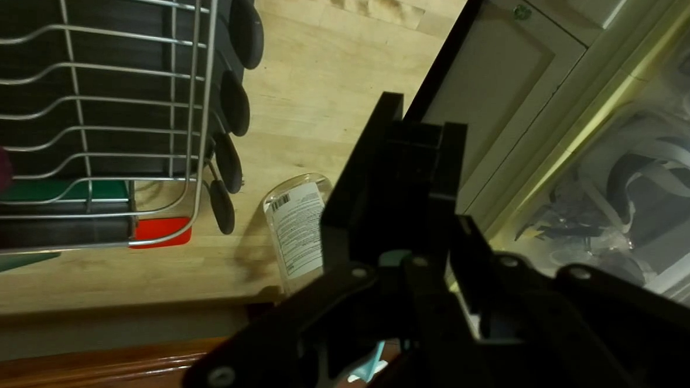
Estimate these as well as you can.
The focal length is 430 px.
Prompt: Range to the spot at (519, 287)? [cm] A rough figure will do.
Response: 11 cm

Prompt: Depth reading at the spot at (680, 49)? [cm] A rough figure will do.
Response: 64 cm

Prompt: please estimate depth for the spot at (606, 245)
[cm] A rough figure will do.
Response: 76 cm

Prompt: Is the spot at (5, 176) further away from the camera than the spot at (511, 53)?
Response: no

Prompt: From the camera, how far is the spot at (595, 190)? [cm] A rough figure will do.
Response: 74 cm

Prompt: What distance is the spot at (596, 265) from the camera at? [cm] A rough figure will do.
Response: 79 cm

